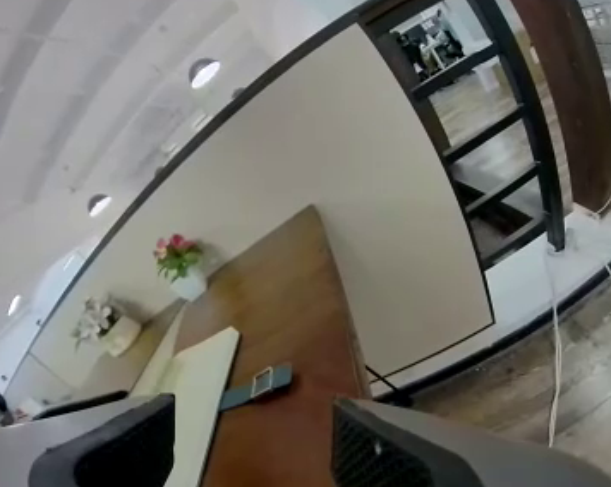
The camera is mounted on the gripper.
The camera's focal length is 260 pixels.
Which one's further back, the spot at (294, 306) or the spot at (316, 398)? the spot at (294, 306)
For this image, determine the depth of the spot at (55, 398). 92.7 centimetres
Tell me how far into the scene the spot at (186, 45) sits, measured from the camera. 362.9 centimetres
